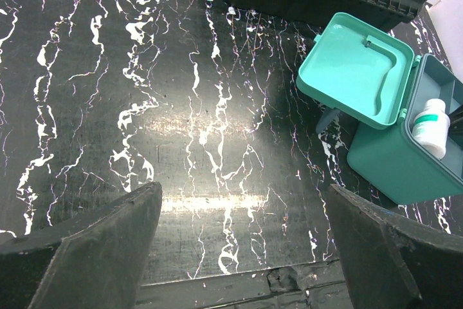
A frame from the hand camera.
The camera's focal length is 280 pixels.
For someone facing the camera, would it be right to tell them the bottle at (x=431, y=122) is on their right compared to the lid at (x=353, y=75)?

no

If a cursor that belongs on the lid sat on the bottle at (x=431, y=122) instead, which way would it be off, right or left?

right

